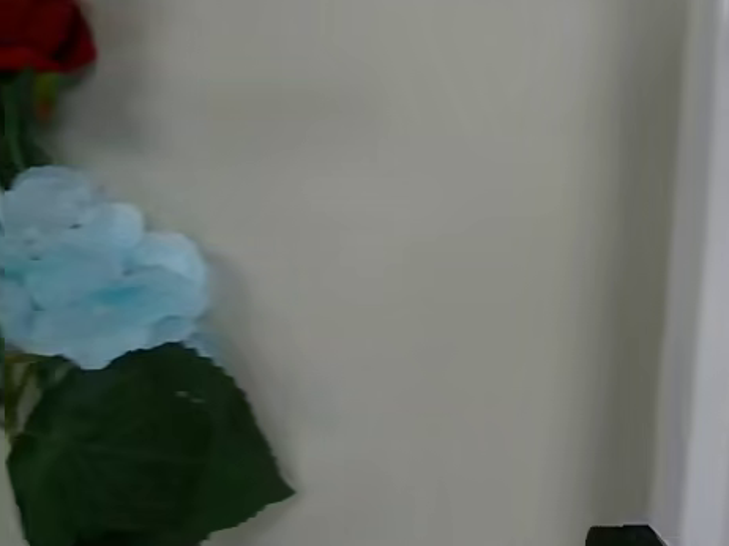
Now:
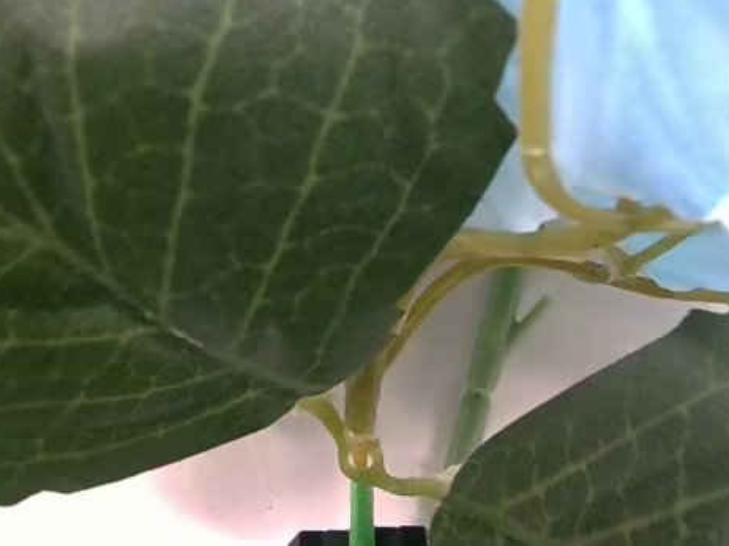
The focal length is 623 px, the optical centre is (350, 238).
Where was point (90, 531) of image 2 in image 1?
out of view
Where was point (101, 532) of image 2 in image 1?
out of view
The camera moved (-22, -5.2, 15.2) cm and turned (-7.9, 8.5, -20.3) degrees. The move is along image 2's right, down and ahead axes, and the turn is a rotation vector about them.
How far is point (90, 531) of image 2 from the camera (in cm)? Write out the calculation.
Same point in image 1: out of view, so can't triangulate
Depth by eye ≈ 13.4 cm
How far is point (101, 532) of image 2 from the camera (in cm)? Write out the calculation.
Same point in image 1: out of view, so can't triangulate
Depth by eye ≈ 13.4 cm
